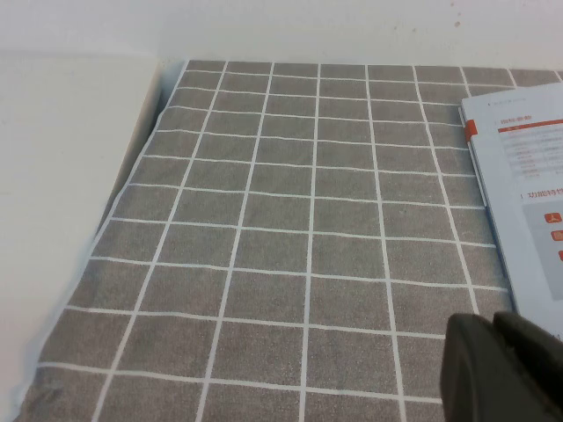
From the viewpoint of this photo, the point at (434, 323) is 30.0 centimeters away.
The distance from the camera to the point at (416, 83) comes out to 53.2 centimeters.
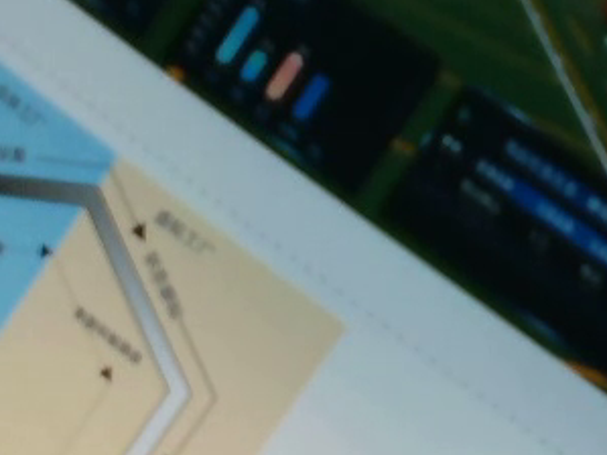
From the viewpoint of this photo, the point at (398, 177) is 13.6 centimeters away.
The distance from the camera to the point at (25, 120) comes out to 15.2 centimeters.
